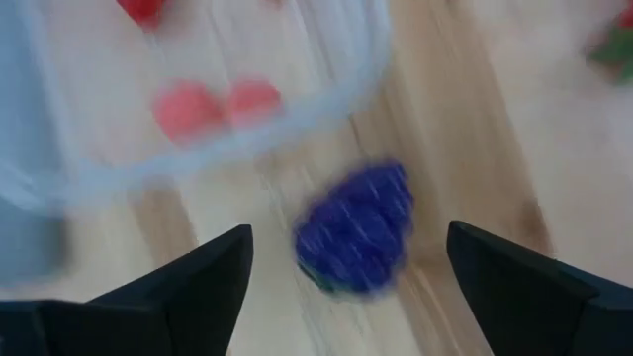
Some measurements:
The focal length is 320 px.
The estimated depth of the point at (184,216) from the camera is 6.8 in.
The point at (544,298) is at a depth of 2.6 in.
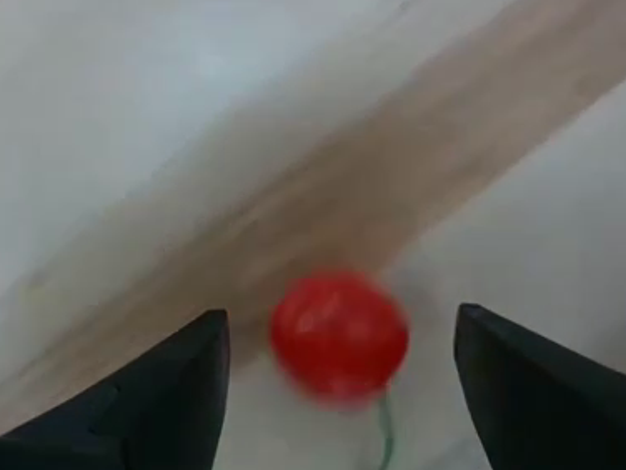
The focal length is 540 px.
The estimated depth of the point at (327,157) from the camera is 4.3 in.
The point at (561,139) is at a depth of 4.4 in.
